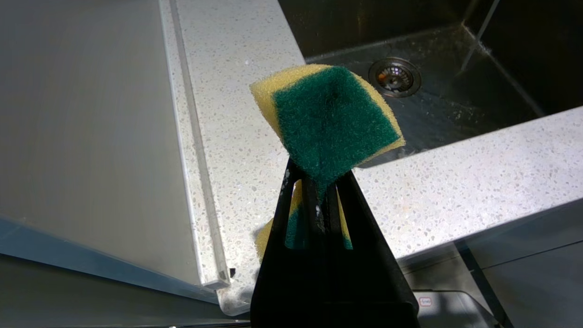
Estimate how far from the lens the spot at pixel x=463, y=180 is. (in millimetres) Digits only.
285

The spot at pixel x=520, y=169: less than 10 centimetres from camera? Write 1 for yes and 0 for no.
0

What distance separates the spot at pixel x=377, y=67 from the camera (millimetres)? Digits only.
710

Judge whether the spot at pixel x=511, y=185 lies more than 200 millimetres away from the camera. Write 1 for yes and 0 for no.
1

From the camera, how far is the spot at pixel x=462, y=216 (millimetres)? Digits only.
270

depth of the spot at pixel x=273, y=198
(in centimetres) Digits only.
28.9

